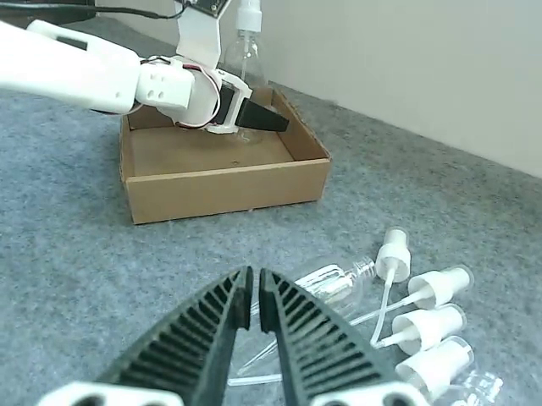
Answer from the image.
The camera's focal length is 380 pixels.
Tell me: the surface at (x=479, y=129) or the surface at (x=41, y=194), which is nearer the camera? the surface at (x=41, y=194)
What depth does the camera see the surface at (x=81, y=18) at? approximately 62.8 cm
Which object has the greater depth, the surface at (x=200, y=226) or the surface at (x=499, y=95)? the surface at (x=499, y=95)
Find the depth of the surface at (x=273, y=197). approximately 30.2 cm
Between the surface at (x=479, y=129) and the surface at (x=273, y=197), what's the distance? approximately 25.0 cm
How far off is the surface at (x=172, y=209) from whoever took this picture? approximately 27.7 cm
